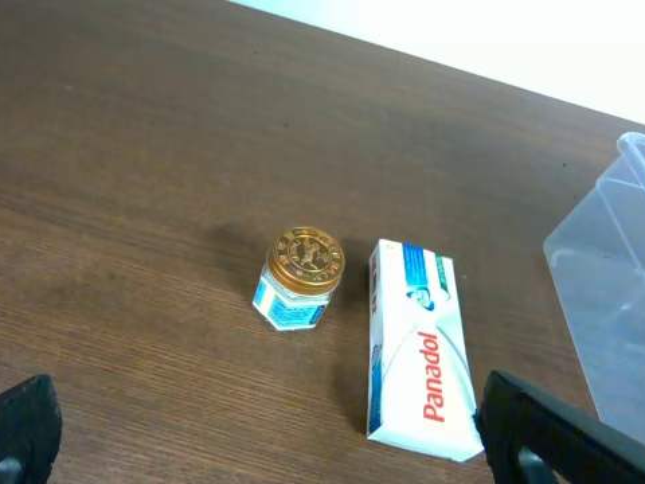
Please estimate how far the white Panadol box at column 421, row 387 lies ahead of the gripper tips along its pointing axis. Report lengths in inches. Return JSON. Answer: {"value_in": 3.6}
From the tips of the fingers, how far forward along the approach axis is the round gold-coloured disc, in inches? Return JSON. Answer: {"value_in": 5.0}
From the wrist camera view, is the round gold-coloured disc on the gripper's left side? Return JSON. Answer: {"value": false}
